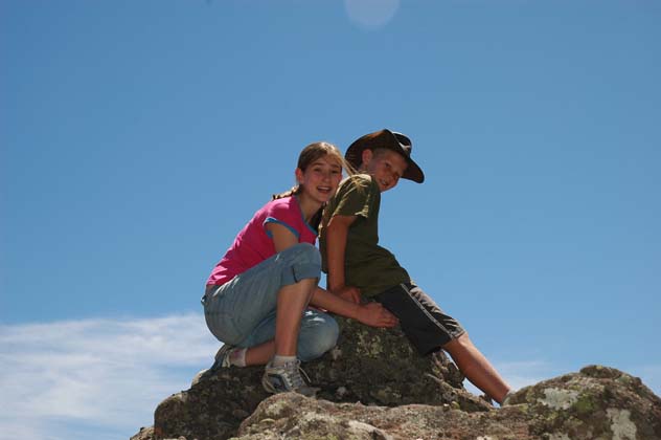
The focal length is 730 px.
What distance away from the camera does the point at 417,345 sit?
769 centimetres

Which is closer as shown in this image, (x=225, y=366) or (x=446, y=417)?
(x=446, y=417)

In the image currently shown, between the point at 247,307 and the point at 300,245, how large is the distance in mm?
774

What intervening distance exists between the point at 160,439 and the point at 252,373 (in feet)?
3.52

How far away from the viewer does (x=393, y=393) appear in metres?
7.26

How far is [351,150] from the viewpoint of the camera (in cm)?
884

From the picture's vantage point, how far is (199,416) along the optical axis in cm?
661

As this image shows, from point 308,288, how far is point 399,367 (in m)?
1.62

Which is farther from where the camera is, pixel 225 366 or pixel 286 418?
pixel 225 366

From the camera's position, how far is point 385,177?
27.8ft

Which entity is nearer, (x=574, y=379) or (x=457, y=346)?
(x=574, y=379)

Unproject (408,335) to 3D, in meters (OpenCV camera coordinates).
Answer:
(0.82, 1.22, 7.74)

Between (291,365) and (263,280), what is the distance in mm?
791

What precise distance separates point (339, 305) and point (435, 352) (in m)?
1.33

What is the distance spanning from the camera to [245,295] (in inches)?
263

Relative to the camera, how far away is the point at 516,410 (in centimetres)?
477

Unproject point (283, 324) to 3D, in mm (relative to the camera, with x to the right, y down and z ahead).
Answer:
(-411, 919, 6473)

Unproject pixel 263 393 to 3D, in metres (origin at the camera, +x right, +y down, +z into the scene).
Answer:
(-0.64, 1.65, 6.99)

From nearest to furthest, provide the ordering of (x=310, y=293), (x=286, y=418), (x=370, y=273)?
(x=286, y=418)
(x=310, y=293)
(x=370, y=273)

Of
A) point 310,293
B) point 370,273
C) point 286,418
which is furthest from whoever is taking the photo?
point 370,273

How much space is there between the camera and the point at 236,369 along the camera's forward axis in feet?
23.6

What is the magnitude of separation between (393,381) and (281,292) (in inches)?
67.1

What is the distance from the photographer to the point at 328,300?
737cm
